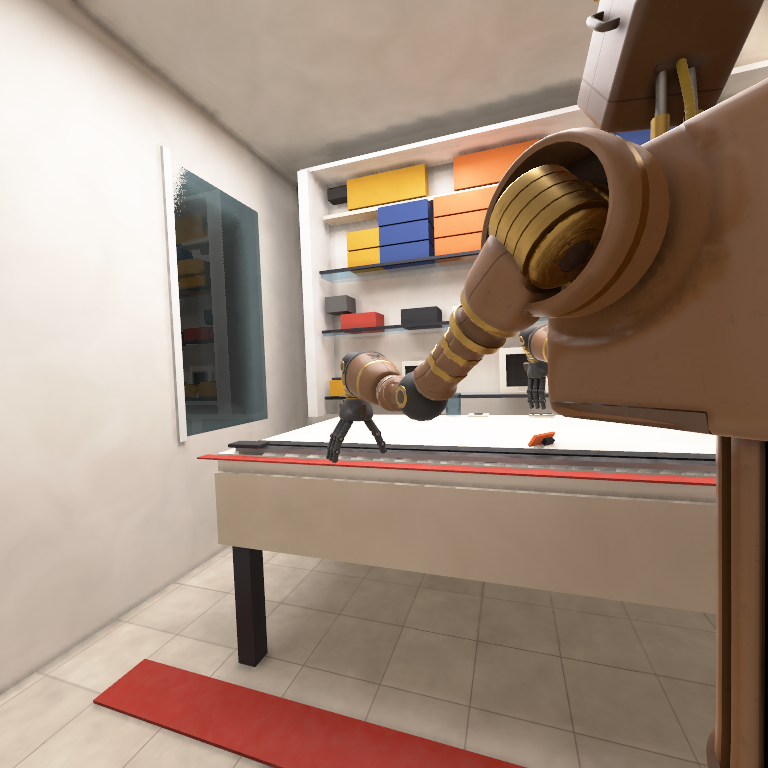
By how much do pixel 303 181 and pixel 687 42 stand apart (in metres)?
2.64

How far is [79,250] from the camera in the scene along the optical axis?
1678mm

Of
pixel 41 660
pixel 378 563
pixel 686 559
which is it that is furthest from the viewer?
pixel 41 660

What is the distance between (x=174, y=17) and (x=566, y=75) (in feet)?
6.96

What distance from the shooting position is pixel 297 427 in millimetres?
3356

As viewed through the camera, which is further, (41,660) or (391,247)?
(391,247)

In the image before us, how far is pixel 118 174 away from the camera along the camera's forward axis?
6.087 feet

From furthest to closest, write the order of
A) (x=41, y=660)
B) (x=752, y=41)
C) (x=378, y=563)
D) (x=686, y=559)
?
(x=752, y=41) > (x=41, y=660) > (x=378, y=563) > (x=686, y=559)

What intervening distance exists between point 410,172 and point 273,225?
119.1 cm

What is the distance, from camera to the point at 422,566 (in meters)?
1.19

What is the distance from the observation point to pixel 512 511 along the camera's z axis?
1.10 m

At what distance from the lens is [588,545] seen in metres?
1.04

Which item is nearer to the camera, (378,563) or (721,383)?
(721,383)

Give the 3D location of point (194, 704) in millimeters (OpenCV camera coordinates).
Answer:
(-660, 1116, 1303)

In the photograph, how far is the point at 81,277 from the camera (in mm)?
1683

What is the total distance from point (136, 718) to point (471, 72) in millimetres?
3353

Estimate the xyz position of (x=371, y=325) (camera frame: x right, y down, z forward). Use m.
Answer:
(-0.091, -0.427, 2.733)

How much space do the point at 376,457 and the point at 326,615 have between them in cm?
100.0

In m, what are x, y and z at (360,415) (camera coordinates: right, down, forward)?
(-0.061, 0.082, 0.975)

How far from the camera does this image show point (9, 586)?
141.9 centimetres

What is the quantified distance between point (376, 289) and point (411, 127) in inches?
44.75

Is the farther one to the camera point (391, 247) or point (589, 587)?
point (391, 247)

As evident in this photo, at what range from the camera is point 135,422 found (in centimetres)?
191.0
